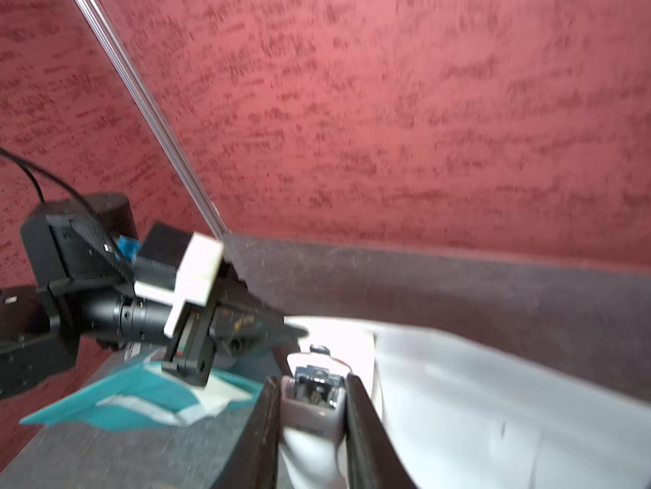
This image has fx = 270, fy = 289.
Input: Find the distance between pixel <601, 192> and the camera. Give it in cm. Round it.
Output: 43 centimeters
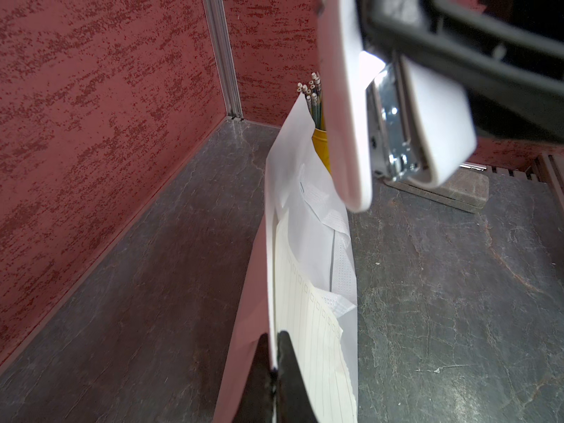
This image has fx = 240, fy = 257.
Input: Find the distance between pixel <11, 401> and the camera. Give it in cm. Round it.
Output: 29 centimeters
